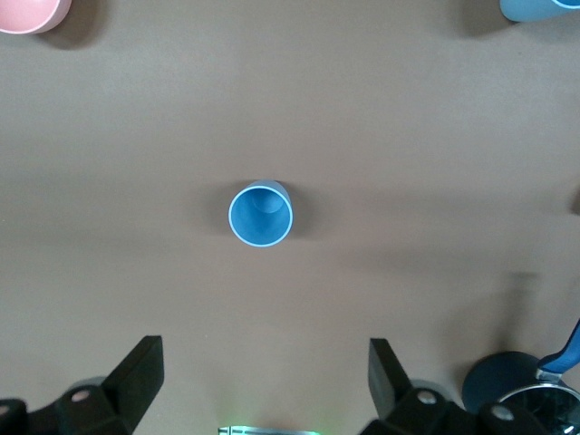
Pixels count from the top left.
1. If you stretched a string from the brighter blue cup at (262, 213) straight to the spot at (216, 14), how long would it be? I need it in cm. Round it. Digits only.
28
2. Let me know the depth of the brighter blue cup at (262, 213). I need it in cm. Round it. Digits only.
53
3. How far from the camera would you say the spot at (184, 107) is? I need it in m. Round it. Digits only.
0.50
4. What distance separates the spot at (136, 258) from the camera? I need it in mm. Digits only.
569
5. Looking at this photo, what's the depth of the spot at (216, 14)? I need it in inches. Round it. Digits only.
18
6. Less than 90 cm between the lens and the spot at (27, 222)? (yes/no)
Yes.
